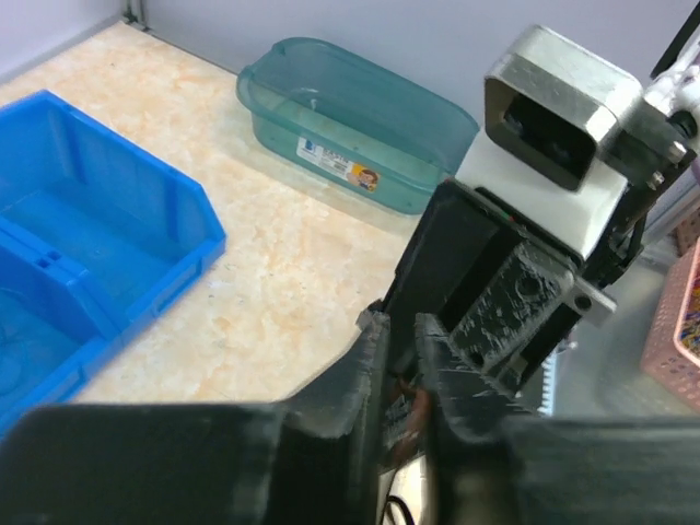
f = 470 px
Question: Which one is farther, camera-wise: the point at x=490, y=167 or the point at x=254, y=336?
Answer: The point at x=254, y=336.

Question: Which of the point at x=567, y=404 and the point at x=96, y=450 is at the greater distance from the camera?
Answer: The point at x=567, y=404.

Question: From where this photo was taken, how far away is the point at x=595, y=376, in centimetres?
Answer: 62.1 cm.

Question: Need depth of the point at x=399, y=62 from the camera. (in centimetres)
Answer: 78.4 cm.

Question: what is distance between the point at x=567, y=404 and the point at x=254, y=336
(in centimetres)
Answer: 40.3 cm.

Question: Give the depth of the point at x=630, y=203 relative to the camera. (in centimetres)
Answer: 20.0 cm.

